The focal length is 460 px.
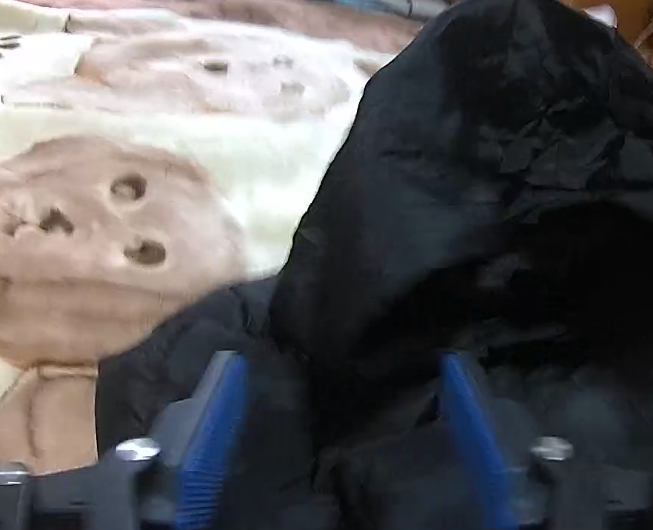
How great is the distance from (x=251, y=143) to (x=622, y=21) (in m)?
1.259

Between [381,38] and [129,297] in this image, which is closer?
[129,297]

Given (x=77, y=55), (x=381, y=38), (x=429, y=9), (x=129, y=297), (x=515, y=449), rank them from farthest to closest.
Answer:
(x=429, y=9) → (x=381, y=38) → (x=77, y=55) → (x=129, y=297) → (x=515, y=449)

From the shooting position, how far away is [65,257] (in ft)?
0.941

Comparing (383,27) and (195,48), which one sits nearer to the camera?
(195,48)

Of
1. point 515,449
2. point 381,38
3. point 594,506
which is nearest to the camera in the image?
point 594,506

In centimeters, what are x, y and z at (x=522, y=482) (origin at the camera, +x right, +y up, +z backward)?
(3.4, -4.0, -6.9)

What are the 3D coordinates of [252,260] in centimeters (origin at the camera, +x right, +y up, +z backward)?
(-5.7, 0.3, -34.7)

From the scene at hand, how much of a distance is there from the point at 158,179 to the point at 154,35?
375 mm

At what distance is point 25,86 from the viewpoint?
43.0cm

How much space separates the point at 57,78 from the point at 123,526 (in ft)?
1.876

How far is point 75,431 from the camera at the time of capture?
0.720ft

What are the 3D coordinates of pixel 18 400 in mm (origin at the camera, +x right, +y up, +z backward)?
(-182, -82, -216)

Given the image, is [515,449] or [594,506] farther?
[515,449]

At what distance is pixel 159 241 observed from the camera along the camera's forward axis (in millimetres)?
331

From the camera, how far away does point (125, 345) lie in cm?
26.5

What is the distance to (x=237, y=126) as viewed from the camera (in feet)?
1.578

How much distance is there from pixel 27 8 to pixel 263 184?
0.564 metres

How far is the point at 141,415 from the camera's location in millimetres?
186

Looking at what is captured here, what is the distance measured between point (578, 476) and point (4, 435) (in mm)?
270

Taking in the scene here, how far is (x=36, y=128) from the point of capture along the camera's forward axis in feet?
1.252

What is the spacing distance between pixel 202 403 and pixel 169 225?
0.274 m

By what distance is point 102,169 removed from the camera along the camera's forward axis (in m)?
0.367
